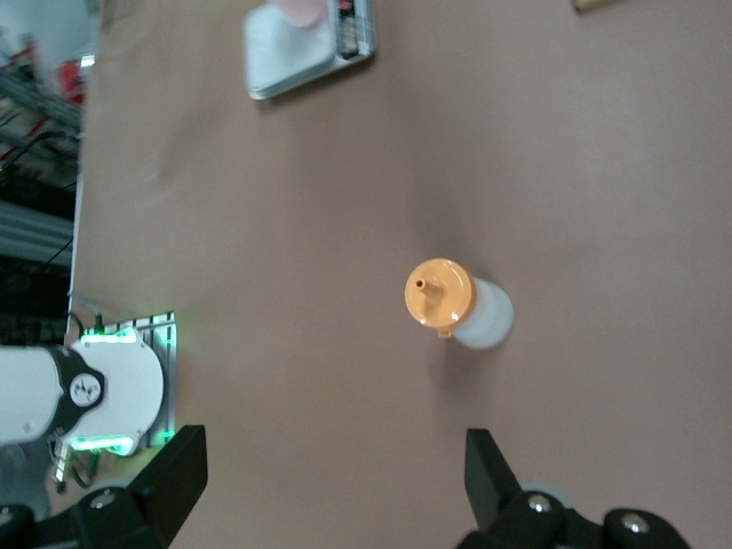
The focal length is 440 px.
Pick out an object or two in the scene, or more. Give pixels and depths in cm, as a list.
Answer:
- sauce bottle (458, 302): 32.8 cm

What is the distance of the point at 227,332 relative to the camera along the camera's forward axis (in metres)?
0.625

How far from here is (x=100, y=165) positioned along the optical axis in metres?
0.837

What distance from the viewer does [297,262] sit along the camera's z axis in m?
0.594

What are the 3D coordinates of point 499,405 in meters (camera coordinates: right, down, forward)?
(0.133, 0.132, 0.451)

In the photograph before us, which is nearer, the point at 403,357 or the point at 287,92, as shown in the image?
the point at 403,357

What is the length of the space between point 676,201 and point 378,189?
31.8 centimetres

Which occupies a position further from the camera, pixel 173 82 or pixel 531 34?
pixel 173 82

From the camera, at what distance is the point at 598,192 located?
1.466 feet

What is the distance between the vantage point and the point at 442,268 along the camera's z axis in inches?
13.27

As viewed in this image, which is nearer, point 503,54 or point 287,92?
point 503,54

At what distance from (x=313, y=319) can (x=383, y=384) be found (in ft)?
0.411

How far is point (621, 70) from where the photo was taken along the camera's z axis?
0.459 m

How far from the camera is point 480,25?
1.774 ft

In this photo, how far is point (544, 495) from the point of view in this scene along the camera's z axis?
4.17 inches

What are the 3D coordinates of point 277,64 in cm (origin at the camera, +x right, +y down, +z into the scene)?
(-13.1, -30.3, 63.0)

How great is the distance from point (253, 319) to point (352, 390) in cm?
18.0

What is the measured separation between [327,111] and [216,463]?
0.506 m
